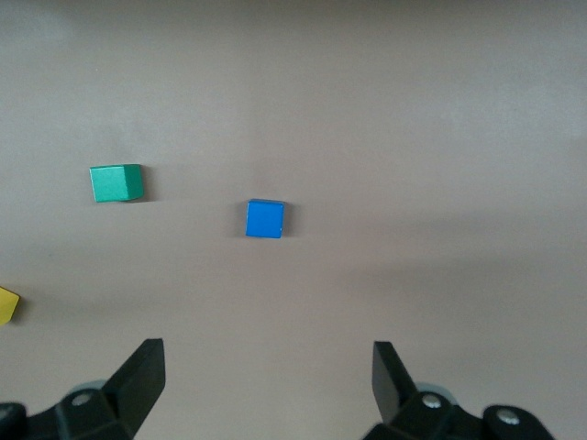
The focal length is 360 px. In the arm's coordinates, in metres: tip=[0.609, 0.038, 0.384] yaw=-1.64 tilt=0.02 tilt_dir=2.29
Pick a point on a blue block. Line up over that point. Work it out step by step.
Blue block: at (263, 213)
Where the gripper would land: (290, 226)
Gap right in the picture ≈ -0.036 m
Gap up in the picture ≈ 0.028 m
Picture right, in the arm's axes = (cos(yaw), sin(yaw)) = (cos(-1.64), sin(-1.64)) = (-0.069, -0.998)
Picture up, in the arm's axes = (-sin(yaw), cos(yaw)) = (0.998, -0.069)
Move = gap right × picture right + gap up × picture up = -0.036 × (-0.069, -0.998) + 0.028 × (0.998, -0.069) = (0.030, 0.034) m
Goal = tip + move = (0.609, 0.038) + (0.030, 0.034) = (0.639, 0.072) m
Distance to move = √(0.030² + 0.034²) = 0.045 m
Lined up already (within 0.02 m)? 0.045 ≥ 0.02, so no
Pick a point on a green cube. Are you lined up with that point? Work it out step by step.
Green cube: at (115, 182)
Where the gripper would land: (290, 226)
Gap right in the picture ≈ -0.243 m
Gap up in the picture ≈ 0.072 m
Picture right, in the arm's axes = (cos(yaw), sin(yaw)) = (cos(-1.64), sin(-1.64)) = (-0.069, -0.998)
Picture up, in the arm's axes = (-sin(yaw), cos(yaw)) = (0.998, -0.069)
Move = gap right × picture right + gap up × picture up = -0.243 × (-0.069, -0.998) + 0.072 × (0.998, -0.069) = (0.089, 0.238) m
Goal = tip + move = (0.609, 0.038) + (0.089, 0.238) = (0.698, 0.276) m
Distance to move = √(0.089² + 0.238²) = 0.254 m
Lined up (within 0.02 m)? 0.254 ≥ 0.02, so no
